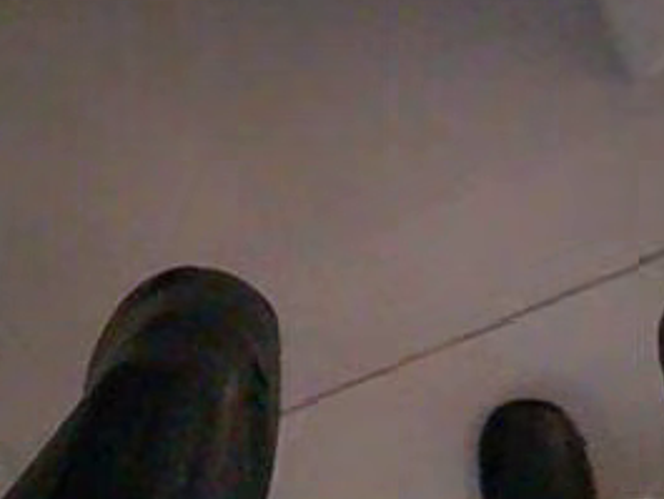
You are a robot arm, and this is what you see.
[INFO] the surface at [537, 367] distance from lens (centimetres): 61.8
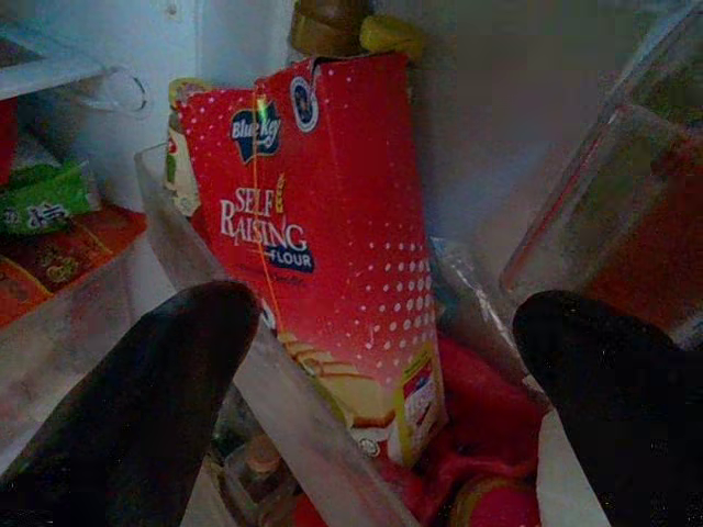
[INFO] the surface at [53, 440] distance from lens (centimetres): 5.6
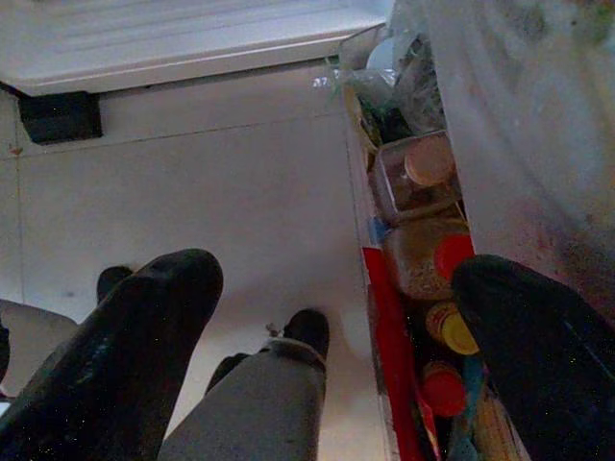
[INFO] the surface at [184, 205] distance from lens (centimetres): 62.6
